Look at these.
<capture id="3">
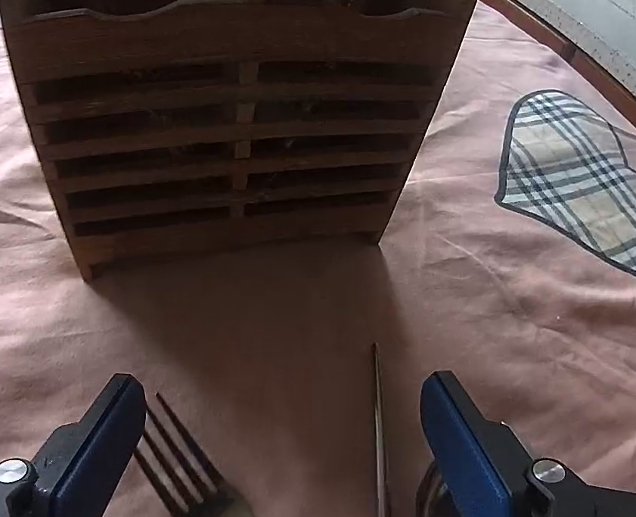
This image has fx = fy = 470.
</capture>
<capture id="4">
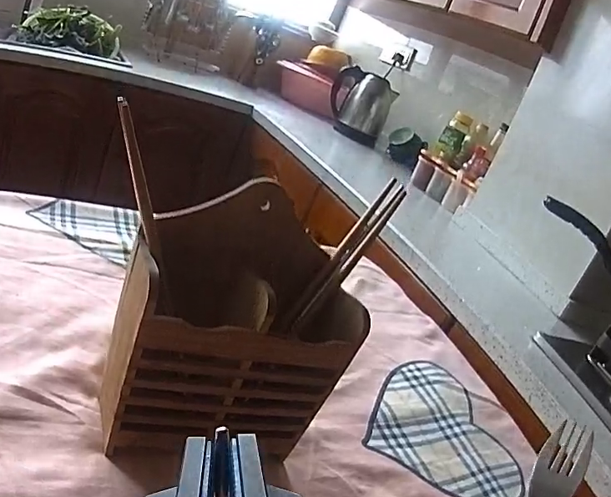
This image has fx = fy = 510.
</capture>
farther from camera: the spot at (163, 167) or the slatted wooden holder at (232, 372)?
the spot at (163, 167)
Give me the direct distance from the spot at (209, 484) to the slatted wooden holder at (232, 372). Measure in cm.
21.0 cm
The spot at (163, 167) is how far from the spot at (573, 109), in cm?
106.5 cm
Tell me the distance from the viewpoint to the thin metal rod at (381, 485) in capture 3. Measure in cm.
15.0 cm
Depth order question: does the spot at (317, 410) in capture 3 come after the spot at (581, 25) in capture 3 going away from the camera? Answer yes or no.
no
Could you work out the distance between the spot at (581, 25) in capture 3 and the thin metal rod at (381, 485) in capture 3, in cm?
52.9 cm
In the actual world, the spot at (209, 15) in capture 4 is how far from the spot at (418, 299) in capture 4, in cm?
125.8 cm
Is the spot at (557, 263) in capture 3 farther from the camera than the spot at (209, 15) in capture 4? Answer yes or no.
no
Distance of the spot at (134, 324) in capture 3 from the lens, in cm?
17.2 cm
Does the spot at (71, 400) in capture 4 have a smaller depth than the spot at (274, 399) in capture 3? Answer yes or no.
no
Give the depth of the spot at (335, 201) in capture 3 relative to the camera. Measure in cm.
19.7 cm
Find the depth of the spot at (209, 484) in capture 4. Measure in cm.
9.6 cm
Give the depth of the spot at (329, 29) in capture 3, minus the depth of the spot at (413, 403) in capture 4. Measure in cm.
-38.7 cm
